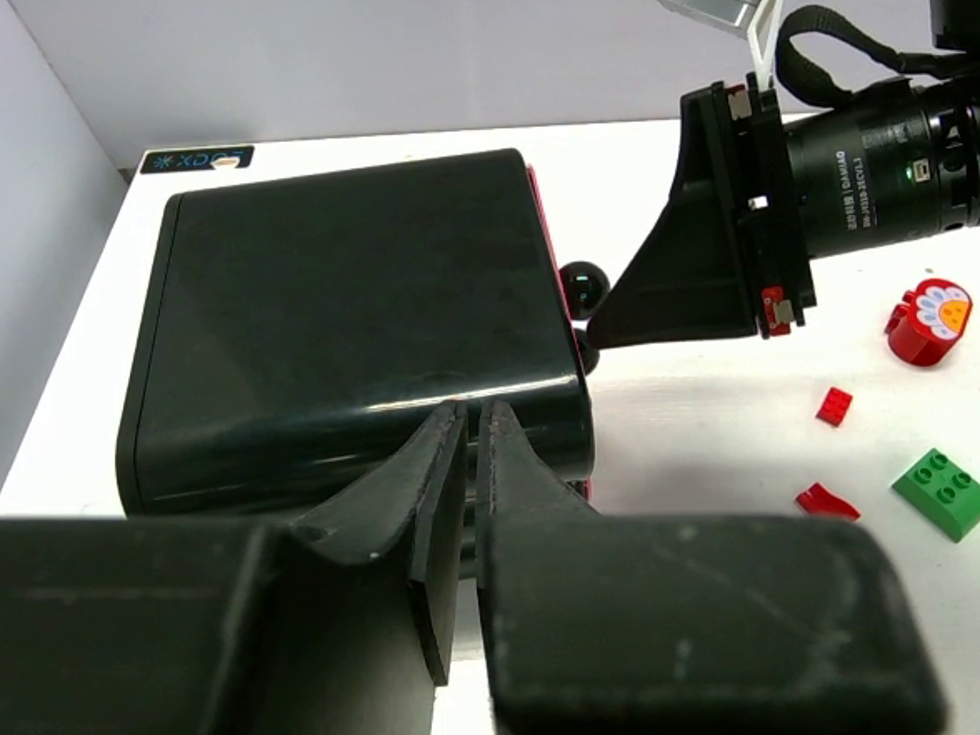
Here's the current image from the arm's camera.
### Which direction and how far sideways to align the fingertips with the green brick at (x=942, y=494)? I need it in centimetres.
The left-right offset of the green brick at (x=942, y=494) with respect to the end effector is 27.8 centimetres to the right.

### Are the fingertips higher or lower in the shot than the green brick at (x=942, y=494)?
In the shot, the fingertips appear higher than the green brick at (x=942, y=494).

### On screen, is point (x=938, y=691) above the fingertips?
No.

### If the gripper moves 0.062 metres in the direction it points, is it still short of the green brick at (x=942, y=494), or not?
Yes

